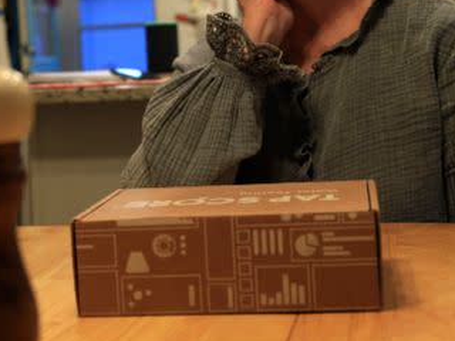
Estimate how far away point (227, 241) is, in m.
0.67
